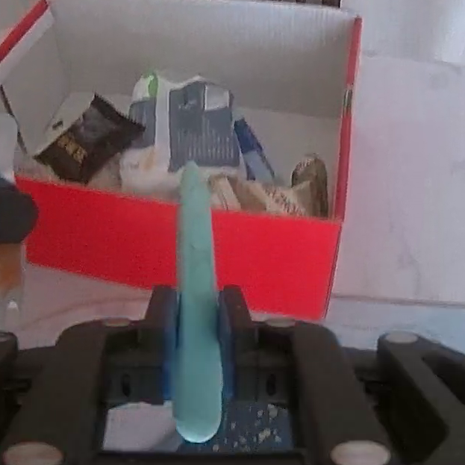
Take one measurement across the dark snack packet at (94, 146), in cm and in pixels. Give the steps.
Actual size ≈ 3.9 cm
Edges: (71, 124), (109, 161)
Size in the image = sqrt((109 - 71)^2 + (161 - 124)^2) = 53 px
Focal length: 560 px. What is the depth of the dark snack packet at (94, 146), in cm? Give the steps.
Depth = focal length * actual size / size in the image = 560 * 3.9 / 53 = 41.2 cm
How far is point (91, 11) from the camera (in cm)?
47.5
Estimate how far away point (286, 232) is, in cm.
29.0
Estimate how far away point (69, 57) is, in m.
0.52
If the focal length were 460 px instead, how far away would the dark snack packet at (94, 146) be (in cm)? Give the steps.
Depth = focal length * actual size / size in the image = 460 * 3.9 / 53 = 33.8 cm
